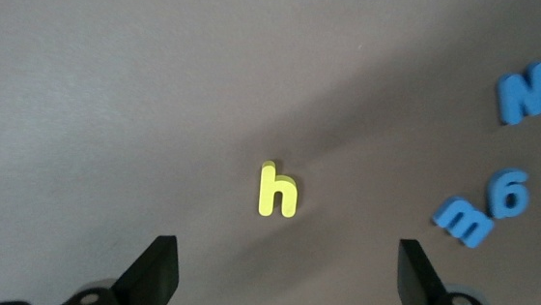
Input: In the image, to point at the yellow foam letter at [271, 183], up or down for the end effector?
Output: up
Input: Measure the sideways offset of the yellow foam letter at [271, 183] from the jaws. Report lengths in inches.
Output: 0.6 inches to the left
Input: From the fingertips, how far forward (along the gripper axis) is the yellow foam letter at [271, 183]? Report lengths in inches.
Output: 2.7 inches
